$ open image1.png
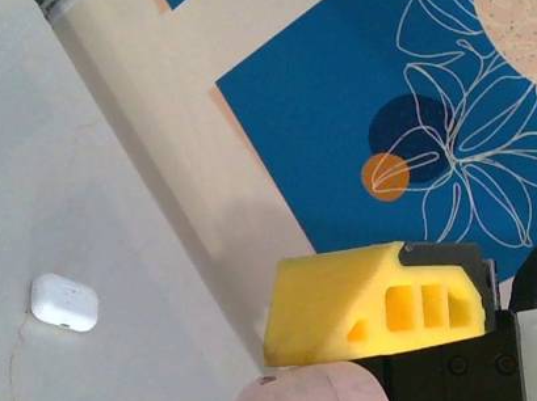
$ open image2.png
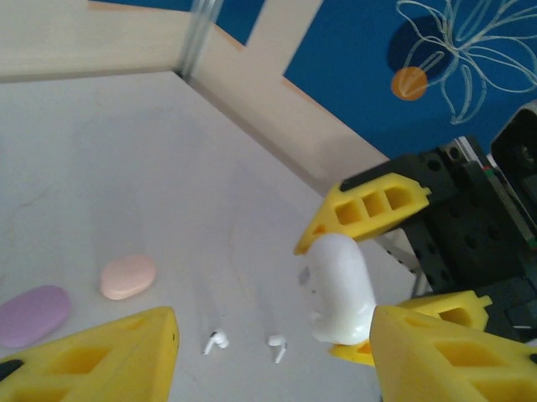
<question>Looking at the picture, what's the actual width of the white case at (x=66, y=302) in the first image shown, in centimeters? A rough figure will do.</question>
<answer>6</answer>
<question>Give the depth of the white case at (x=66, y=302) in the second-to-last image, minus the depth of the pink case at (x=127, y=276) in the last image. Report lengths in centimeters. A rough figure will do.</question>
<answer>9</answer>
